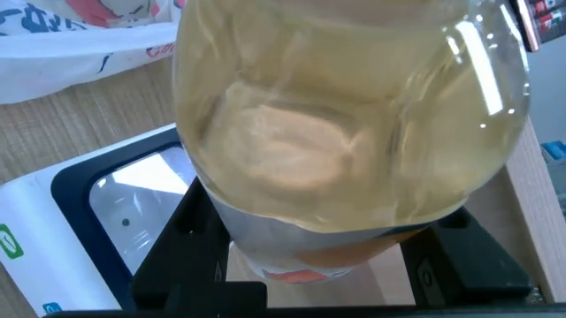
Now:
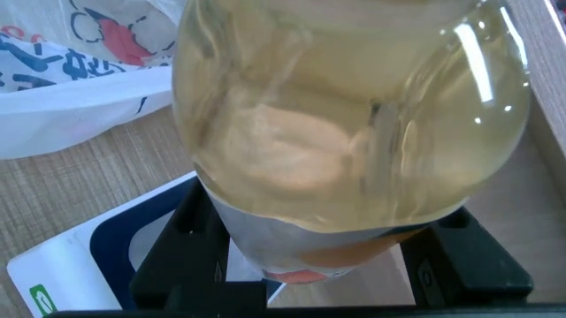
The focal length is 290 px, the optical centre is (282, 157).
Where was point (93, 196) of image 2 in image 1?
[55, 151]
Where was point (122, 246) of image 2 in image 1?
[83, 192]
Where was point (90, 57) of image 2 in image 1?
[51, 14]
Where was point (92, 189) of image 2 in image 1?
[55, 145]
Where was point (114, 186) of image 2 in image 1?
[77, 143]
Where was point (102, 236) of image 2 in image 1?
[62, 182]
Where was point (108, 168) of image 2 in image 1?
[71, 126]
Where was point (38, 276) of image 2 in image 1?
[0, 218]
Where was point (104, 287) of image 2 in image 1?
[65, 229]
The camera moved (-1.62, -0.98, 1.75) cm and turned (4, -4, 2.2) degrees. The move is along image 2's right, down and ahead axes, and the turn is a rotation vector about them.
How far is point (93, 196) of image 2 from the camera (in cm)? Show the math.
Match in image 1: (55, 151)
Lens distortion: small
Corrected for the turn = (55, 151) rotated by (-4, 4, -2.2) degrees = (86, 179)
Parallax in y = 179 - 196 = -17 px
Pixels from centre = 179 - 157 = 22 px
Depth = (focal length × move down - pixels from centre × move ahead) / parallax = (290 × (-0.98) - 22 × 1.75) / (-17) = (-284.2 - 38.5) / (-17) = -322.7 / (-17) = 19.0 cm
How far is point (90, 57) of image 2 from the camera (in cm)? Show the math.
Match in image 1: (51, 14)
Lens distortion: small
Corrected for the turn = (51, 14) rotated by (-4, 4, -2.2) degrees = (84, 53)
Parallax in x = 84 - 90 = -6 px, too small to triangulate
Estimated depth ≈ 22.5 cm
